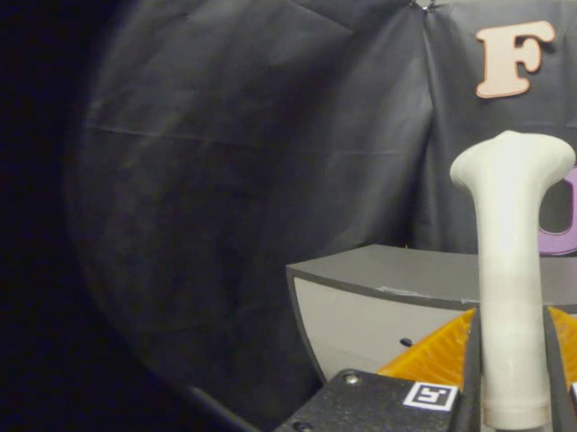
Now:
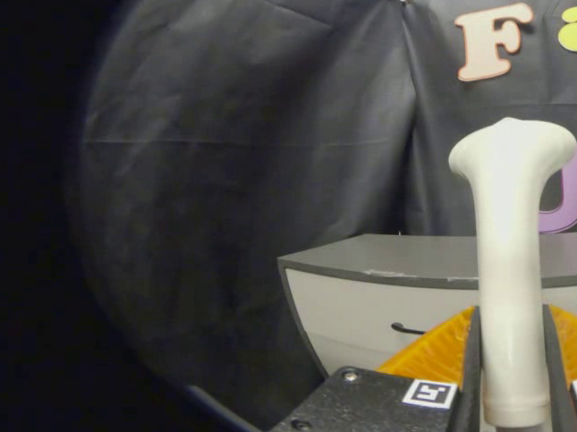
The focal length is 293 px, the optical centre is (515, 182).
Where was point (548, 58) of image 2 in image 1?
[567, 79]
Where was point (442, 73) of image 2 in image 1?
[460, 88]
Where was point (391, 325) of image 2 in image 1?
[400, 340]
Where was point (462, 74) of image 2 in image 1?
[481, 90]
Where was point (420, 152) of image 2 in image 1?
[433, 166]
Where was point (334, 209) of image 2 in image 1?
[343, 218]
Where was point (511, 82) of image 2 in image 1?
[529, 102]
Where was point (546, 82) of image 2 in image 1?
[563, 104]
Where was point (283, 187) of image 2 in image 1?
[293, 193]
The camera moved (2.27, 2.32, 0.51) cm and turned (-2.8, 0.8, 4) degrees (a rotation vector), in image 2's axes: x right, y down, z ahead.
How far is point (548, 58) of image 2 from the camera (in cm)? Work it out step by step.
Match in image 1: (567, 79)
Lens distortion: too large to triangulate
Depth by eye ≈ 85.7 cm
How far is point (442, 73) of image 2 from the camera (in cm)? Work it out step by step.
Match in image 1: (460, 88)
Lens distortion: too large to triangulate
Depth by eye ≈ 86.5 cm
